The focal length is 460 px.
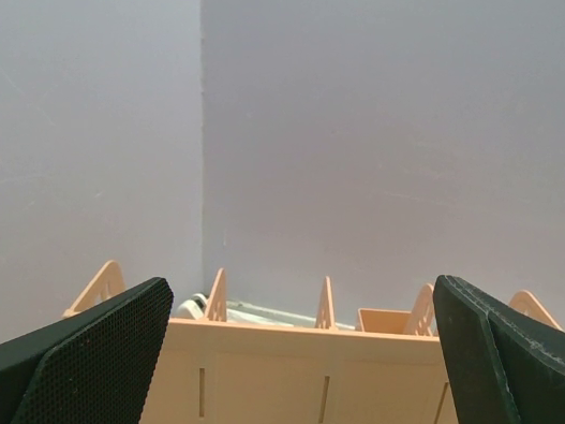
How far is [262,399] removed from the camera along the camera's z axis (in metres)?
0.300

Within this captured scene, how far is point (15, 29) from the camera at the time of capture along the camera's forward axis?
1.301 feet

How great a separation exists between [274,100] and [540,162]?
375 mm

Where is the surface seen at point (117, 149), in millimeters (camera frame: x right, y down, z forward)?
(-186, -70, 546)

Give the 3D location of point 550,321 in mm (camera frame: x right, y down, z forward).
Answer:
(188, 77, 307)

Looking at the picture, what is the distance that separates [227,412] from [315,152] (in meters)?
0.449

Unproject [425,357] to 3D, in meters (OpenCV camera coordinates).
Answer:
(0.090, 0.092, 0.282)

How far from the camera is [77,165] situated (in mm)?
489

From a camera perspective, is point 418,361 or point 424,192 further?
point 424,192

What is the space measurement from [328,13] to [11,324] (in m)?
0.507

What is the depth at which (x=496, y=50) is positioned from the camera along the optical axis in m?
0.558

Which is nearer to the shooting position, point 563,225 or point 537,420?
point 537,420

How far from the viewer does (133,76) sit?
0.550 meters

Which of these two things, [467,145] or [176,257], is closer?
[467,145]

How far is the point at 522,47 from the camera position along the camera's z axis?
54.6 cm

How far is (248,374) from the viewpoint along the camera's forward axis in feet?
0.960

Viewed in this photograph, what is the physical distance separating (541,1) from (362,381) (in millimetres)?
494

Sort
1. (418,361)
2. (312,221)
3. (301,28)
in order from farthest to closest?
(312,221) > (301,28) > (418,361)

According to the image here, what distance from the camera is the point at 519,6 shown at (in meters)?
0.534

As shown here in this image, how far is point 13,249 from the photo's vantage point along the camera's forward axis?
16.96 inches

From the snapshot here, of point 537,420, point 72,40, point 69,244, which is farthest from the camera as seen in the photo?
point 69,244

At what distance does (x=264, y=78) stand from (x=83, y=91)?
0.270 meters

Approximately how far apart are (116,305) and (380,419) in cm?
24.5
